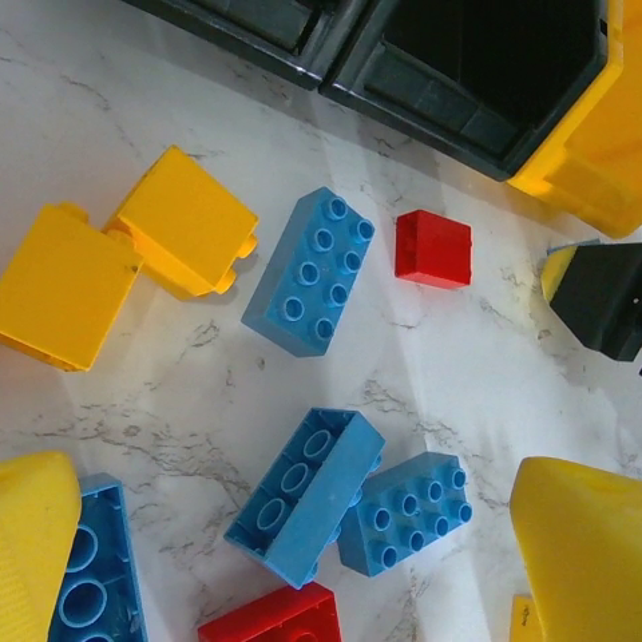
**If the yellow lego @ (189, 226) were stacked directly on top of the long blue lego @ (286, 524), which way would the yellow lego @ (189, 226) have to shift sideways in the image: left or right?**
Right.

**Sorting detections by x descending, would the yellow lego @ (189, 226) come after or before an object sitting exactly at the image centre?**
After.

